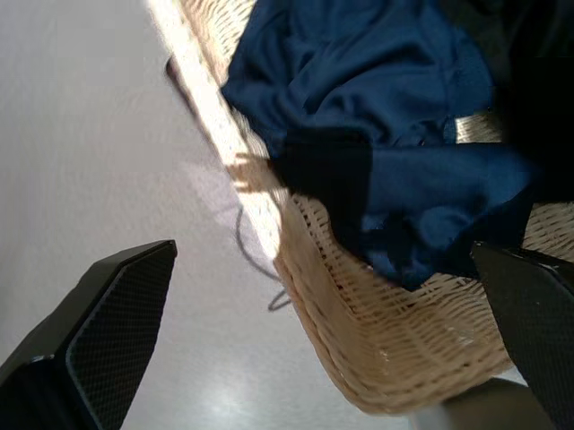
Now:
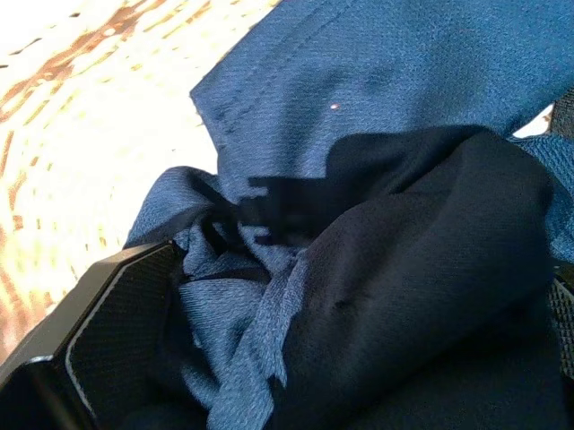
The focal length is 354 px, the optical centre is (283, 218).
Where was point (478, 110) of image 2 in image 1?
out of view
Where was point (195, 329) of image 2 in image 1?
[272, 59]
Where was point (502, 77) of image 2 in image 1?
out of view
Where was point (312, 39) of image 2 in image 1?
out of view
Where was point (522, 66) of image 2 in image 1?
out of view
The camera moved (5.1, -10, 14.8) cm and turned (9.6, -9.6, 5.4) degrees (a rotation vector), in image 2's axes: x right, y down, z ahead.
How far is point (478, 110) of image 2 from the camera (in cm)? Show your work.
Same point in image 1: out of view, so can't triangulate
Depth by eye ≈ 9.9 cm
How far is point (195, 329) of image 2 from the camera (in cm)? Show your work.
Same point in image 1: (272, 59)
Lens distortion: small
Corrected for the turn = (272, 59) rotated by (-9.6, 9.6, -5.4) degrees = (319, 124)
Parallax in y = 124 − 329 = -205 px
Pixels from centre = 124 − 218 = -94 px
Depth = (focal length × move down − pixels from centre × move ahead) ÷ parallax = (354 × (-10) − (-94) × 14.8) ÷ (-205) = (-3540 − (-1391.2)) ÷ (-205) = -2148.8 ÷ (-205) = 10.5 cm
